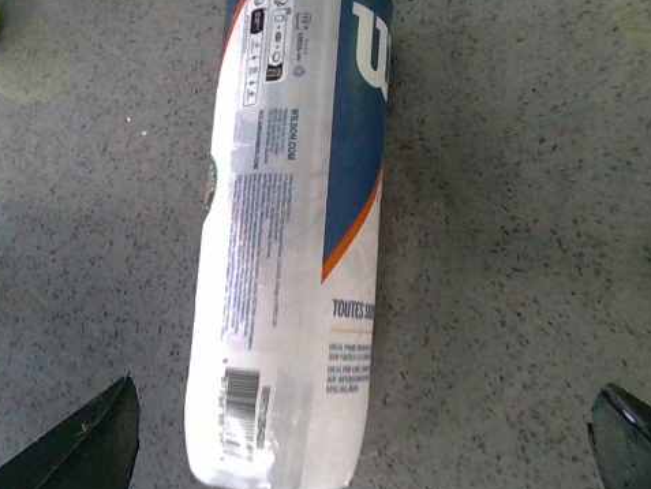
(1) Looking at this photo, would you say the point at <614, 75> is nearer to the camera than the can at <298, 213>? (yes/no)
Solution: no
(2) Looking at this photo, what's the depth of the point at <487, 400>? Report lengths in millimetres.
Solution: Depth: 227 mm.
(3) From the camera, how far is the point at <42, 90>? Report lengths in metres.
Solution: The depth is 0.370 m.
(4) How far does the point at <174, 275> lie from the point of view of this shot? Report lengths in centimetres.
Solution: The depth is 30.0 cm.
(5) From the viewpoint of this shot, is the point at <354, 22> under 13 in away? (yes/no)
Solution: yes
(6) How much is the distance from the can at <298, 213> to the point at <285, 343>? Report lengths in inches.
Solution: Approximately 1.8 in.
